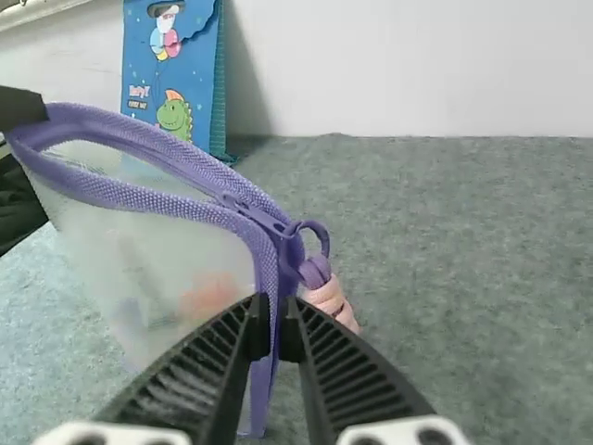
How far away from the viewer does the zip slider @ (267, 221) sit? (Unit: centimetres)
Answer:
The camera is 13.8cm from the zip slider @ (267, 221).
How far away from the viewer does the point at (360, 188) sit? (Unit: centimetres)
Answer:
The camera is 45.5cm from the point at (360, 188).
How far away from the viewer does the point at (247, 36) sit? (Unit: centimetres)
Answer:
The camera is 53.7cm from the point at (247, 36).
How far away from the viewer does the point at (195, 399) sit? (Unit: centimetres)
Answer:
The camera is 8.4cm from the point at (195, 399).
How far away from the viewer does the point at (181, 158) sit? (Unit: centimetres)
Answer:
The camera is 15.5cm from the point at (181, 158).
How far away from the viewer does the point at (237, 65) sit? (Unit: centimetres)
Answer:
The camera is 57.2cm from the point at (237, 65).
